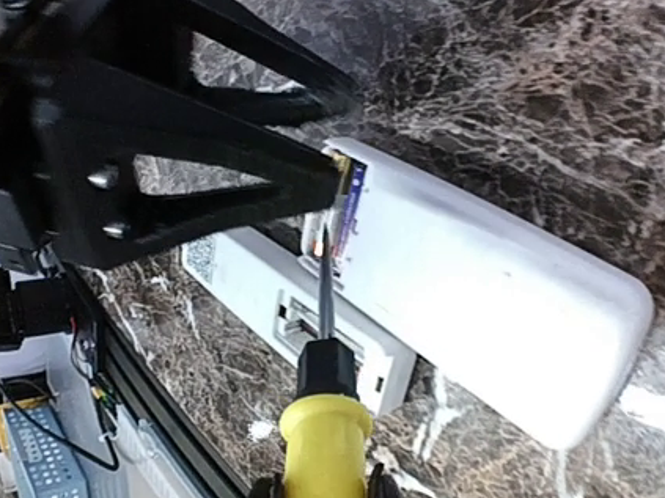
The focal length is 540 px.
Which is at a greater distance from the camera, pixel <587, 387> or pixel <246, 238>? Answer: Pixel <246, 238>.
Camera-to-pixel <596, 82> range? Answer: About 13.4 centimetres.
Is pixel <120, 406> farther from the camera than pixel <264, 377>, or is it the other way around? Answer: Pixel <120, 406>.
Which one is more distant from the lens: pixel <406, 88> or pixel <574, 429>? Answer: Pixel <406, 88>.
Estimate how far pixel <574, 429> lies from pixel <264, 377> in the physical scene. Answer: About 17.6 centimetres.
